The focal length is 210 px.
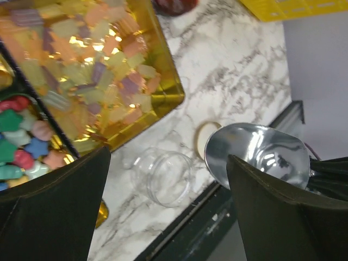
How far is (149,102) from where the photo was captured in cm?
32.9

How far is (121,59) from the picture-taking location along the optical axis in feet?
0.950

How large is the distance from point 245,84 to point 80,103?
394mm

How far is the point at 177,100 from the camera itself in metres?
0.320

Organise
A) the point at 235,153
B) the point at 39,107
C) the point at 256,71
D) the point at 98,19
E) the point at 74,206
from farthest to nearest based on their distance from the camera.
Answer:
the point at 256,71 > the point at 98,19 > the point at 39,107 > the point at 235,153 > the point at 74,206

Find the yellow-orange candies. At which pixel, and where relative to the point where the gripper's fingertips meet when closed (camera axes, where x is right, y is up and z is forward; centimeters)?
(92, 65), offset (-9.7, 10.3, 11.6)

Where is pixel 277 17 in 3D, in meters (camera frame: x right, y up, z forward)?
(0.235, 0.267, 0.487)

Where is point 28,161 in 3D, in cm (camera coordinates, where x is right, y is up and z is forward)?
(-15.7, -3.0, 22.5)

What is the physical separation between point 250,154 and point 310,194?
0.331ft

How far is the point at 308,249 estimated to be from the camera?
6.1 centimetres

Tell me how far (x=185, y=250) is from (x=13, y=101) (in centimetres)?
40.2

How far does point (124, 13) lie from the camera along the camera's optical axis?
11.21 inches

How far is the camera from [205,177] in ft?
1.491

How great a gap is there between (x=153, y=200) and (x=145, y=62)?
220 millimetres

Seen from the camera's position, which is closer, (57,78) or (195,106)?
(57,78)

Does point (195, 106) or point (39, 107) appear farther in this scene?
point (195, 106)

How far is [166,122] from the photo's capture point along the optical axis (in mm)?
369

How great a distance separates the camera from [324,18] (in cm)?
57.2
